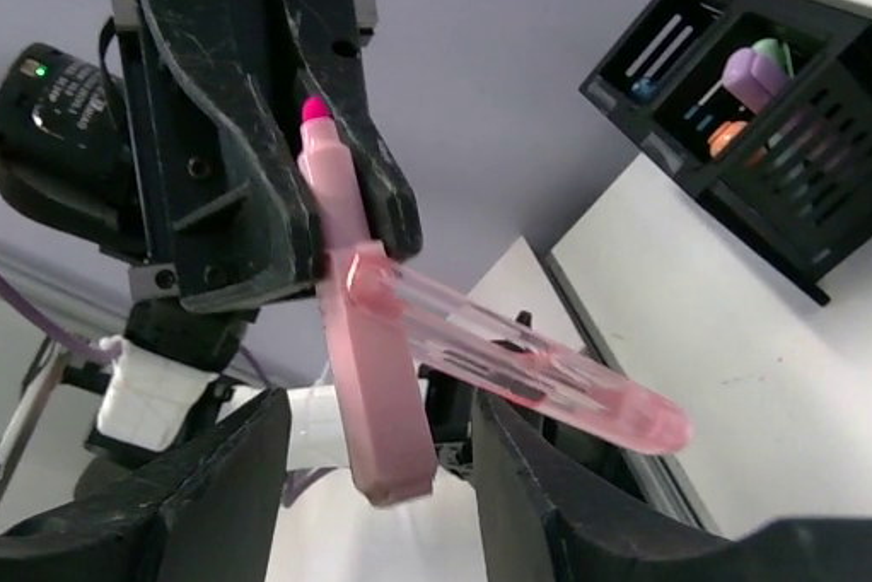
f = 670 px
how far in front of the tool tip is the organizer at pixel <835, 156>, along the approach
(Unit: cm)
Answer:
roughly 21.7 cm
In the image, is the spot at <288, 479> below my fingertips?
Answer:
yes
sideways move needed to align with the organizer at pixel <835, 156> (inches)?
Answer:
right by 9.3 in
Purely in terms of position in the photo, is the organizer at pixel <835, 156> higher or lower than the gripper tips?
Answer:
higher
